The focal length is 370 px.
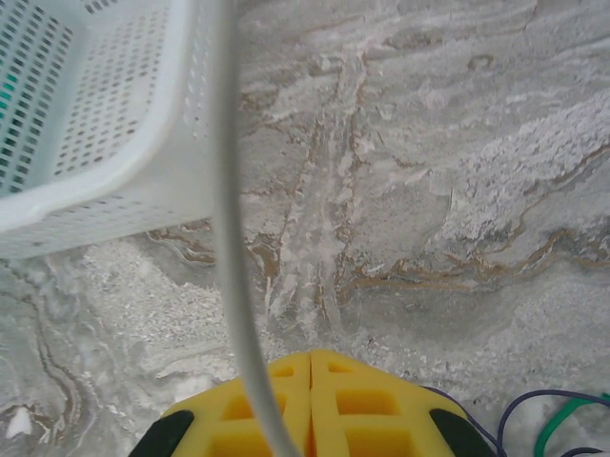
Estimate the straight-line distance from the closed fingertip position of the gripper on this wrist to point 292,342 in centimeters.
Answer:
11.0

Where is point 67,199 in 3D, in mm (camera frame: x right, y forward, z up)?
(-95, 147, 12)

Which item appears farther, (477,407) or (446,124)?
(446,124)

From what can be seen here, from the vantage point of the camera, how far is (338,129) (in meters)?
0.245

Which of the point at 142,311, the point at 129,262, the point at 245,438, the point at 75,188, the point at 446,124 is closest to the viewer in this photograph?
the point at 245,438

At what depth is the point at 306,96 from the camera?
0.267 metres

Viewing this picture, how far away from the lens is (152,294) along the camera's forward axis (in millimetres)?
246

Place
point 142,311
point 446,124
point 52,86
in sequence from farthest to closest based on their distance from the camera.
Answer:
point 52,86 > point 142,311 > point 446,124

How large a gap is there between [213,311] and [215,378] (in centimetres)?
3.8

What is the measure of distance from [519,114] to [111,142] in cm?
30.6

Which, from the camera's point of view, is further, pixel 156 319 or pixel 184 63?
pixel 156 319

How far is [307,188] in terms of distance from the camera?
236 millimetres

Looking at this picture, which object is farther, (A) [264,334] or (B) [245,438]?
(A) [264,334]

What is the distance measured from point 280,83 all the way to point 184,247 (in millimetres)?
141

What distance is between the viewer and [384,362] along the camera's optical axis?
180mm

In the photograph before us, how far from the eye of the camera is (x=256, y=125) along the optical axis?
0.273 m

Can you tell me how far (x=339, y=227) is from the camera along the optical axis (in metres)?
0.217

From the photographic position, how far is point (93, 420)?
224 mm

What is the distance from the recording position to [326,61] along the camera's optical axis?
10.77 inches

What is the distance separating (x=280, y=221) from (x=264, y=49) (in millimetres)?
160

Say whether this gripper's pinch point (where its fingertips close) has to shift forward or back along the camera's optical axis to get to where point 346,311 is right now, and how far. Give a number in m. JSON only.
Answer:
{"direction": "forward", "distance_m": 0.103}

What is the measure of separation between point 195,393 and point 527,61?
0.888 ft

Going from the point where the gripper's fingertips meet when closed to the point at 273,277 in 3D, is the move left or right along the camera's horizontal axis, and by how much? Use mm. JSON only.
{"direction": "left", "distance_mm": 21}

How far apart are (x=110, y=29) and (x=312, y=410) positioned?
46.7 cm

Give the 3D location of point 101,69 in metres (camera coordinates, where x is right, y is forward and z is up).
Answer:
(-0.206, 0.371, 0.161)

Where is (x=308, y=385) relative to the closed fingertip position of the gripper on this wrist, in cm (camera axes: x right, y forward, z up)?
(-0.1, -2.1, 0.5)

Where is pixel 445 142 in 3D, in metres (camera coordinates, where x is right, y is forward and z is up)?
(0.080, 0.214, 0.050)
